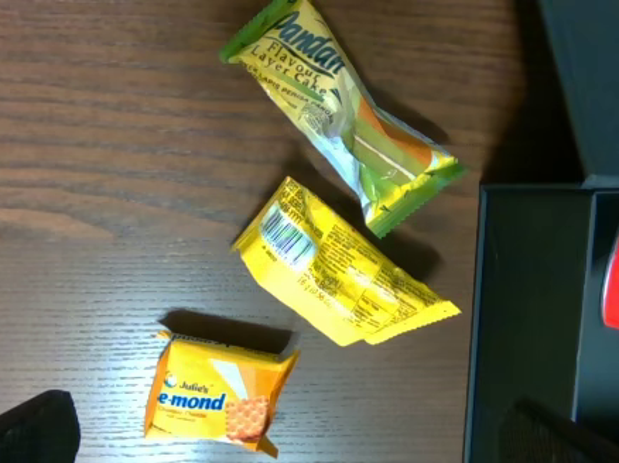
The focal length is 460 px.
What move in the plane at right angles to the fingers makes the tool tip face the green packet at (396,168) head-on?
Right 0.052 m, up 0.014 m
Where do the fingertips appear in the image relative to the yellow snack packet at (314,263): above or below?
Below
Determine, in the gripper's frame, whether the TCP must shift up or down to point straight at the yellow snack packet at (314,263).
Down
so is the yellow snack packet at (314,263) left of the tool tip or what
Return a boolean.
False
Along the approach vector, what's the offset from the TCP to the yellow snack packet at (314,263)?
~0.124 m
